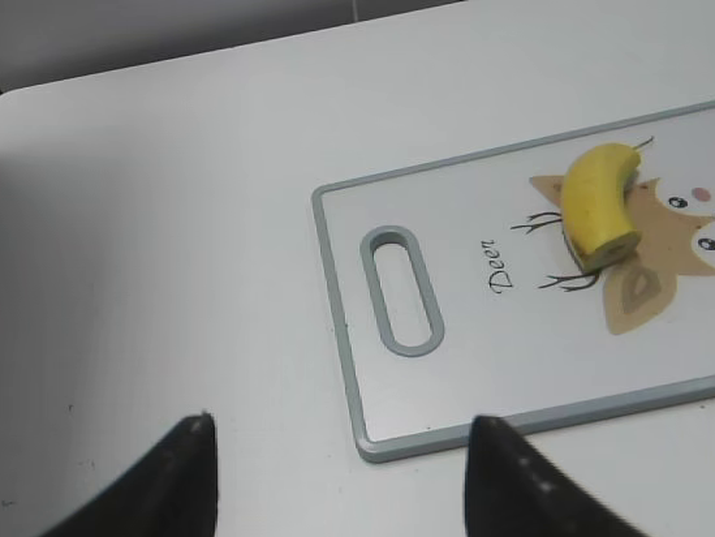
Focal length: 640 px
[INFO] the board near (429, 378) left-right relation to gripper: Right.
[INFO] the slot handle near (401, 288) left or right of hand: Right.
[INFO] forward end effector travel left to the board near (429, 378): 224 mm.
